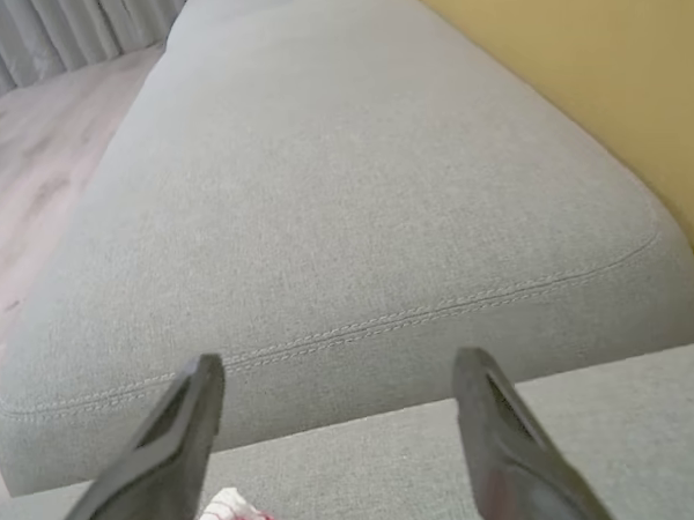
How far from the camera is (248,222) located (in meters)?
0.473

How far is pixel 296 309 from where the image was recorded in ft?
1.304

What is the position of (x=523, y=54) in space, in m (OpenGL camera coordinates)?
(0.211, 0.244, -0.720)

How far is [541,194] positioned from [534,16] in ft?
1.059

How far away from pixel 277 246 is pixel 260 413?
128 mm

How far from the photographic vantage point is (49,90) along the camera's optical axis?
2.890m

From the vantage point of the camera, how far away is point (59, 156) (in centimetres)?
199.6

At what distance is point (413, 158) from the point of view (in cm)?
50.3

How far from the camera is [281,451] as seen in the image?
26.2 cm

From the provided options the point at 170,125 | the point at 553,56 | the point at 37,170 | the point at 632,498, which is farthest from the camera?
the point at 37,170

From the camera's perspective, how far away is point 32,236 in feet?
4.901

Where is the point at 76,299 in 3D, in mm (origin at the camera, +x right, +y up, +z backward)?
(-218, -32, -453)

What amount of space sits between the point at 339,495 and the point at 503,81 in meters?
0.525

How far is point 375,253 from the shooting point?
412 mm

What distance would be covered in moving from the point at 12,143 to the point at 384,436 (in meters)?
2.485

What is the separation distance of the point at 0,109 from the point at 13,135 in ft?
2.074

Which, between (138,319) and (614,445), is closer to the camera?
(614,445)

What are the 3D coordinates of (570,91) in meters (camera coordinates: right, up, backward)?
(0.225, 0.168, -0.603)

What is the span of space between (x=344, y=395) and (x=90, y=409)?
18.0 cm

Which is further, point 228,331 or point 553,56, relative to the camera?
point 553,56

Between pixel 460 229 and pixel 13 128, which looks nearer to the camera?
pixel 460 229

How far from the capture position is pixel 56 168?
6.223 ft

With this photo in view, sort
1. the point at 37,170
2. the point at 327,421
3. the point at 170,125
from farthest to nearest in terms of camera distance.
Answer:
the point at 37,170, the point at 170,125, the point at 327,421
